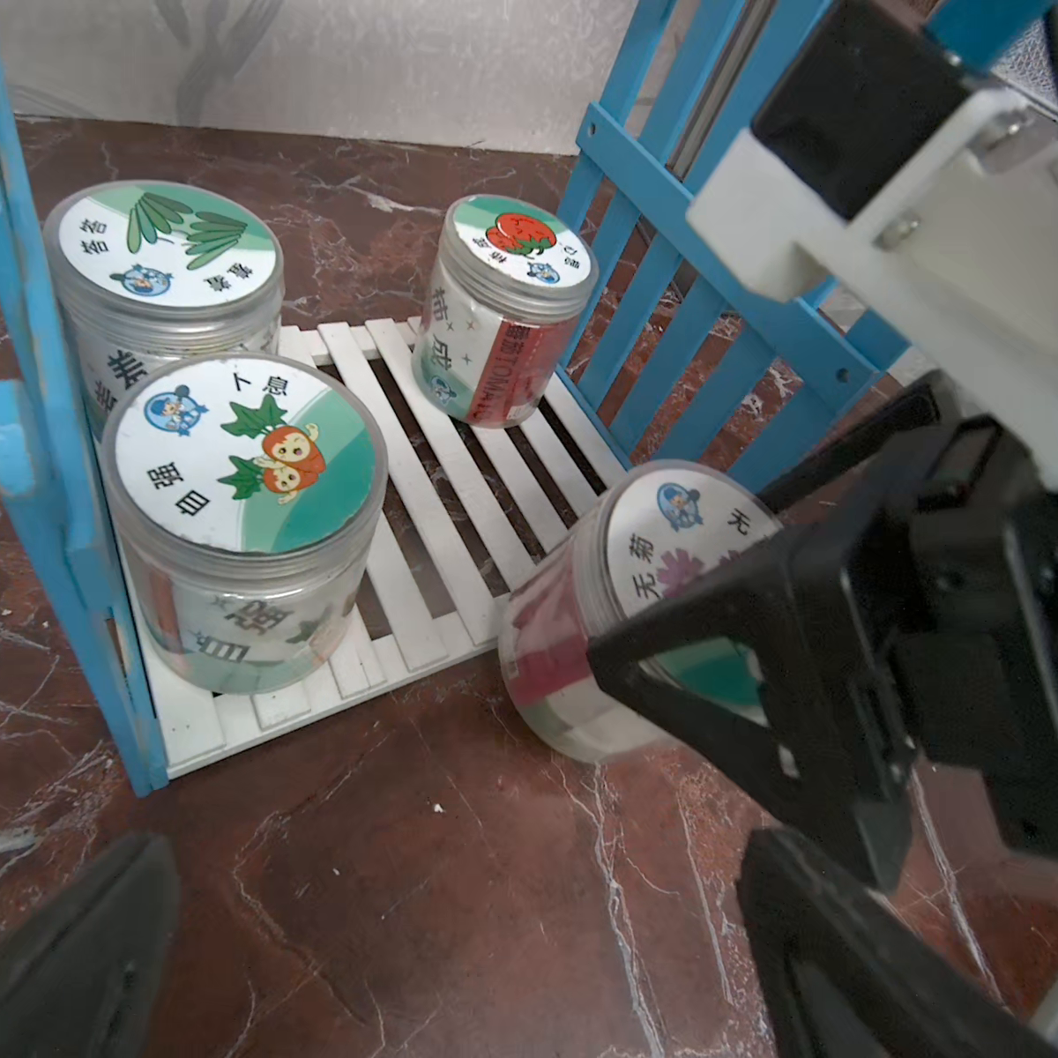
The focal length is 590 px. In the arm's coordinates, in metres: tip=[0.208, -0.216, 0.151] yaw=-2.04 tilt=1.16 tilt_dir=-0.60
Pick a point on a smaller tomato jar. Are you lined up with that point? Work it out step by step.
Smaller tomato jar: pixel (515, 266)
Going straight down, the gripper lands at: (333, 953)
Offset right in the image ≈ 0.042 m
Offset up in the image ≈ 0.252 m
Image right, in the arm's axes = (cos(yaw), sin(yaw)) = (cos(-2.04), sin(-2.04)) = (-0.452, -0.892)
Image up, in the arm's axes = (-sin(yaw), cos(yaw)) = (0.892, -0.452)
Move = offset right × image right + offset up × image up = 0.042 × (-0.452, -0.892) + 0.252 × (0.892, -0.452) = (0.206, -0.151) m
Target = tip + move = (0.208, -0.216) + (0.206, -0.151) = (0.414, -0.367) m
Distance to move = √(0.206² + (-0.151)²) = 0.255 m
Lined up (within 0.02 m)? 0.255 ≥ 0.02, so no
